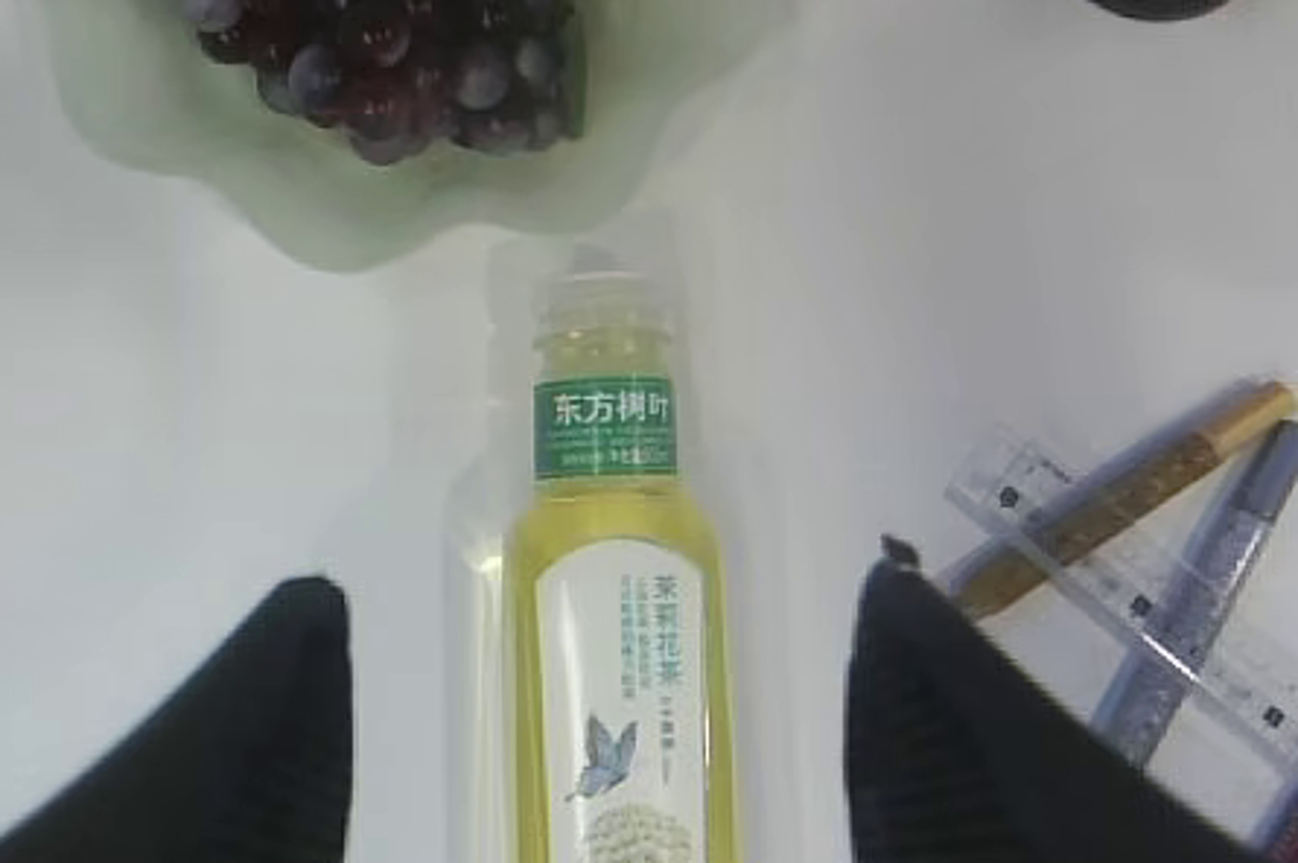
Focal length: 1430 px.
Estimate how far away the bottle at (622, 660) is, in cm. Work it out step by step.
True span ≈ 5.6 cm
Opposite edges: (514, 664), (724, 658)
Span in the image = √((724 - 514)² + (664 - 658)²) = 210 px
Distance = focal length · true span / span in the image = 1430 · 5.6 / 210 = 38.1 cm
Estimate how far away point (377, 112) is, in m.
0.38
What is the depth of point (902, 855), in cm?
10.3
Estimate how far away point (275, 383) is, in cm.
43.7
